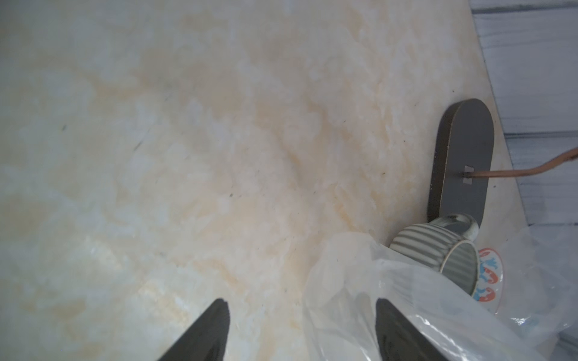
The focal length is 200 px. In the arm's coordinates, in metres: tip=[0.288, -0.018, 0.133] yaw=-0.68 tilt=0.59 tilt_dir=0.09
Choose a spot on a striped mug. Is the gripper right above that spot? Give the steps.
Striped mug: pixel (444, 250)
Where the gripper would land: (245, 238)
Offset right in the picture ~ 0.195 m
Offset up in the picture ~ -0.016 m
Picture right, in the arm's axes = (cos(yaw), sin(yaw)) = (cos(-0.68), sin(-0.68)) = (0.778, -0.629)
Picture up, in the arm's axes = (-sin(yaw), cos(yaw)) = (0.629, 0.778)
Move = offset right * picture right + offset up * picture up = 0.195 * (0.778, -0.629) + (-0.016) * (0.629, 0.778) = (0.142, -0.135) m
Target = tip + move = (0.288, -0.018) + (0.142, -0.135) = (0.430, -0.153) m
Distance to move = sqrt(0.142**2 + (-0.135)**2) = 0.196 m
Lined up (within 0.02 m)? 0.196 >= 0.02, so no
